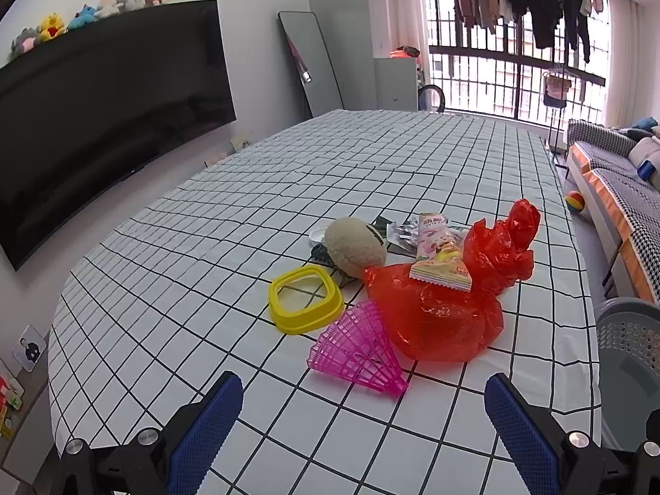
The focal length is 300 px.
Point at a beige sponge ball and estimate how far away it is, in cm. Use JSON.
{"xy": [354, 246], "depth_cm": 27.3}
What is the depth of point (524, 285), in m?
0.291
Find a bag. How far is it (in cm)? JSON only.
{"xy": [431, 321], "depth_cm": 19.6}
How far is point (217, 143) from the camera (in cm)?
147.5
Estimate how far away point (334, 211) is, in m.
0.429
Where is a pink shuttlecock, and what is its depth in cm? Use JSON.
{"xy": [354, 350], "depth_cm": 21.1}
